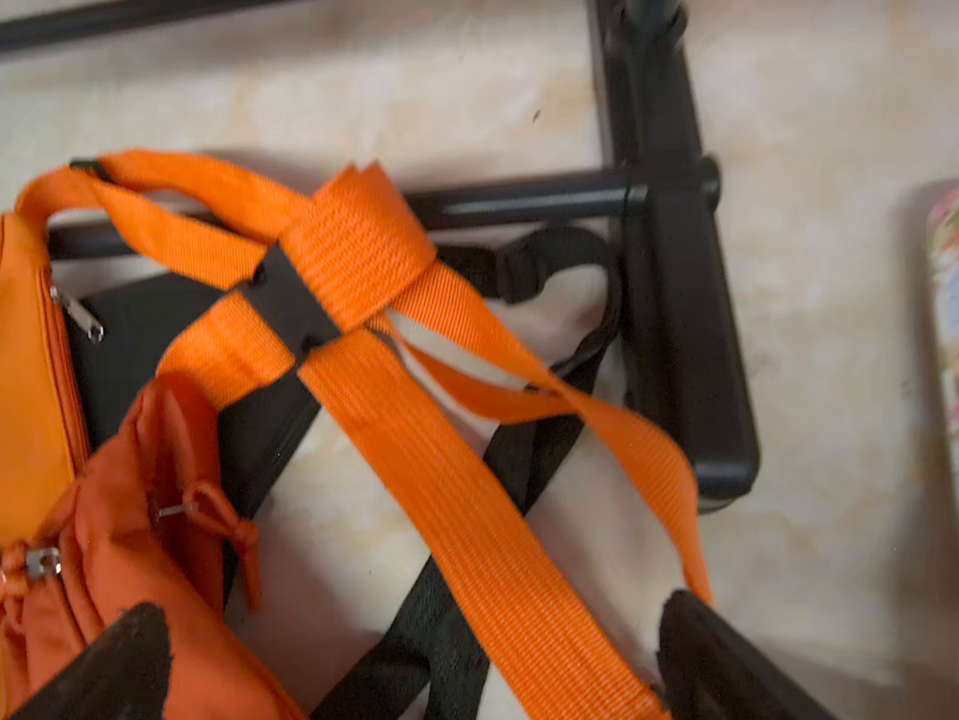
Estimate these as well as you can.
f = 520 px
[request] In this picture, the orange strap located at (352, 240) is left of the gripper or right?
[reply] left
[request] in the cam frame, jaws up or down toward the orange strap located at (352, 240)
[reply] up
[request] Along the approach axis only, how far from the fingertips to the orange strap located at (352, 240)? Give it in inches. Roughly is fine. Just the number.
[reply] 4
